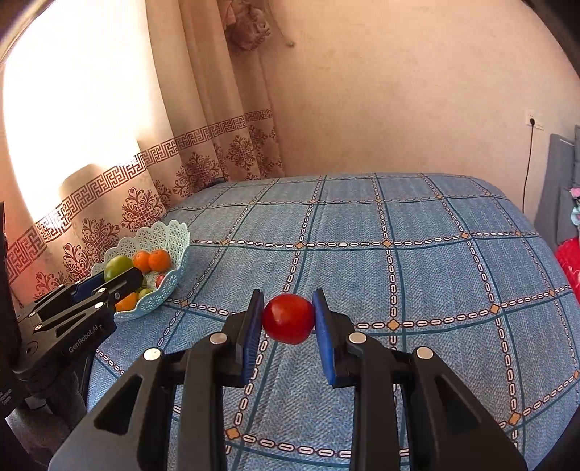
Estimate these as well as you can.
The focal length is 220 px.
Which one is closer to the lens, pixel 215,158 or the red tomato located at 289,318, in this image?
The red tomato located at 289,318.
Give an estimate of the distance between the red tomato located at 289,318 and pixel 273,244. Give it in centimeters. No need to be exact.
24 cm.
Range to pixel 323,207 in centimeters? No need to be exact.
40 cm.
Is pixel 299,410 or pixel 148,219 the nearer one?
Pixel 299,410.
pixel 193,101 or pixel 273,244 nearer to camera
Pixel 273,244.
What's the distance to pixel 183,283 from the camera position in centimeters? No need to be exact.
30 cm.
